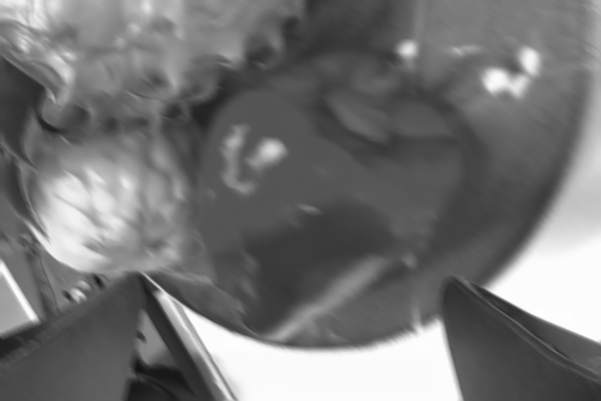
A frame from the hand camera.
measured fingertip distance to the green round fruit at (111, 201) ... 6.4 cm
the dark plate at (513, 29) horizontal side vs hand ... right
